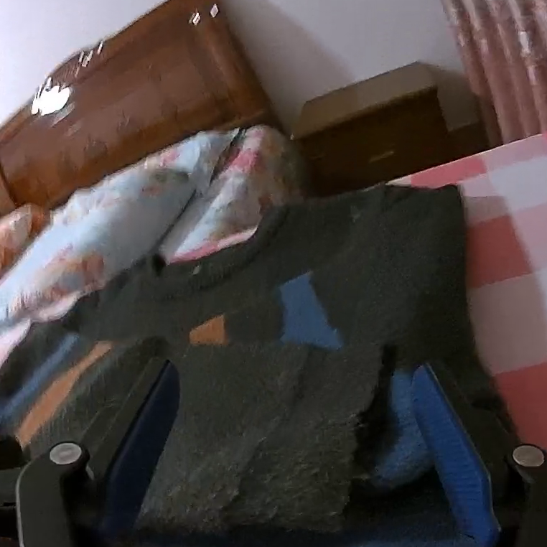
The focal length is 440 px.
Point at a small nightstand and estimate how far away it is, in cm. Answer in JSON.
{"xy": [382, 128], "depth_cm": 126.8}
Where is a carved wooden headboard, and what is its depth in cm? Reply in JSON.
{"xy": [174, 73], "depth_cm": 149.9}
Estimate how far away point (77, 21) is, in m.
1.470
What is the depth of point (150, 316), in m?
0.301
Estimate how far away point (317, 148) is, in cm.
133.6
